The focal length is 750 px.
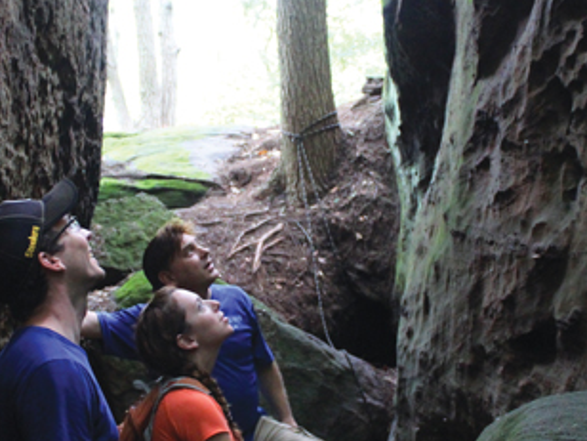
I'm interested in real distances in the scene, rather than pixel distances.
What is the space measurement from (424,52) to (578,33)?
7.79 feet

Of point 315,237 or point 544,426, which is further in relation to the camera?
point 315,237

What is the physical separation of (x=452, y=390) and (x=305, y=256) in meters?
4.14

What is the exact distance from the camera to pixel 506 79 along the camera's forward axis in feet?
16.7

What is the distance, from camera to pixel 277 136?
14.8 metres

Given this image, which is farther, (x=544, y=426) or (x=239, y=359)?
(x=239, y=359)

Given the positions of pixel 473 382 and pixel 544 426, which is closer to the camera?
pixel 544 426

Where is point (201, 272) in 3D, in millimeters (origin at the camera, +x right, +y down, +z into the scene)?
(-545, 303, 4340)

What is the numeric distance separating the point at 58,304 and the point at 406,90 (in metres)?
5.22

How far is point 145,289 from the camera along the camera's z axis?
711cm

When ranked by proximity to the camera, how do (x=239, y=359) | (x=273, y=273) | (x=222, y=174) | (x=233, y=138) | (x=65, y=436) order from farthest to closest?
(x=233, y=138), (x=222, y=174), (x=273, y=273), (x=239, y=359), (x=65, y=436)

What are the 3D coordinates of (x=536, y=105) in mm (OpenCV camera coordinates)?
(1477, -691, 4741)

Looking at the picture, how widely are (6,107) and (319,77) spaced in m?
6.96

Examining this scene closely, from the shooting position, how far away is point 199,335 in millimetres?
3076

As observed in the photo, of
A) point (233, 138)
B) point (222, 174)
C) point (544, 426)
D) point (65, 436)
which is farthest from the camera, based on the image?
point (233, 138)

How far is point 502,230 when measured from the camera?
490cm

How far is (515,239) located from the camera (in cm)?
475

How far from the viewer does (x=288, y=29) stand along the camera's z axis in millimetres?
10728

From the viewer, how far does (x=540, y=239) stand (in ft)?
14.9

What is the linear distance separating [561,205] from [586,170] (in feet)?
0.96

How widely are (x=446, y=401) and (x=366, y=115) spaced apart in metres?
6.72

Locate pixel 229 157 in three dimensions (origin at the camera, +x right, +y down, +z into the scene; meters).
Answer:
(-1.19, -1.15, 13.83)

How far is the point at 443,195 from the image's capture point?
5.88m
